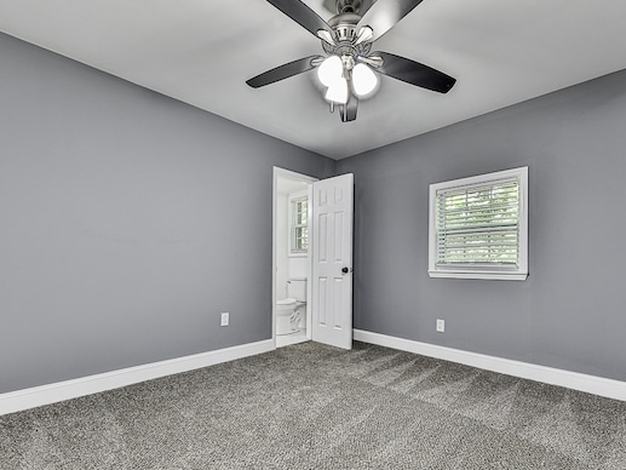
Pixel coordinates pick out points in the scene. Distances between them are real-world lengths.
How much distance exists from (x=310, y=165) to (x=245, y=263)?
1570mm

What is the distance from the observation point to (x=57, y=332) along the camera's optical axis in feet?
7.91

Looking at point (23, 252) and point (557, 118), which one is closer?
point (23, 252)

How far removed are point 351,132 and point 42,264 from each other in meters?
2.95

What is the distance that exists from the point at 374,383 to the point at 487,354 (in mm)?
1194

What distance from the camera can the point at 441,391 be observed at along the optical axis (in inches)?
101

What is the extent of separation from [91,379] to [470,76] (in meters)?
3.65

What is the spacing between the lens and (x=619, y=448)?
68.6 inches

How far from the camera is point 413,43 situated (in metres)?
2.30

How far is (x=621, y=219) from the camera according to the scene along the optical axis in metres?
2.50

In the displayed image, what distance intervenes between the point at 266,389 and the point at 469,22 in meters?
2.81

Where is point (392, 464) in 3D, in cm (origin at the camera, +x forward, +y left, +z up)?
(161, -39, -112)

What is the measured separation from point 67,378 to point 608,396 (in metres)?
3.95

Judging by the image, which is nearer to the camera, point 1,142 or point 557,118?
point 1,142

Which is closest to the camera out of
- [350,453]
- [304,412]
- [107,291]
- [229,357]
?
[350,453]

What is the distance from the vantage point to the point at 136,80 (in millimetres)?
2880

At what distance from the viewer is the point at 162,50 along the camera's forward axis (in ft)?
8.07

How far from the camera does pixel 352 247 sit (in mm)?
4227

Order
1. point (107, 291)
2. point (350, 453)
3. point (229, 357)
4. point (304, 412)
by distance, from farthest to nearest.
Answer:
point (229, 357), point (107, 291), point (304, 412), point (350, 453)

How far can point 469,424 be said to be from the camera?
2.03 meters

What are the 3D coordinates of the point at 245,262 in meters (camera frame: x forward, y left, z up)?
(3.61, 0.70, -0.29)

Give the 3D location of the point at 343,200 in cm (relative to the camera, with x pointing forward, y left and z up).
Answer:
(400, -35, 39)

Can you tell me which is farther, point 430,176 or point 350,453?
point 430,176
